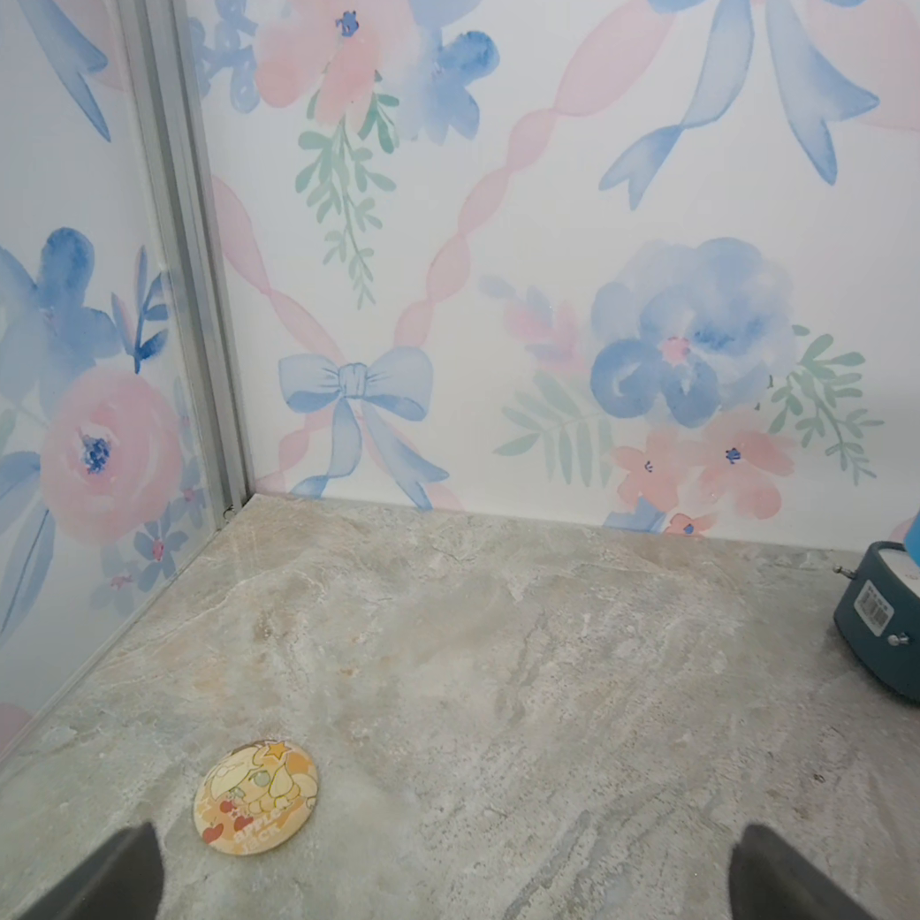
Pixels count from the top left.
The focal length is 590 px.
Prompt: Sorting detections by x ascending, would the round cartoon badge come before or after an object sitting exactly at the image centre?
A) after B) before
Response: B)

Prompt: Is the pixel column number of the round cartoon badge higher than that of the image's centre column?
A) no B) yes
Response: A)

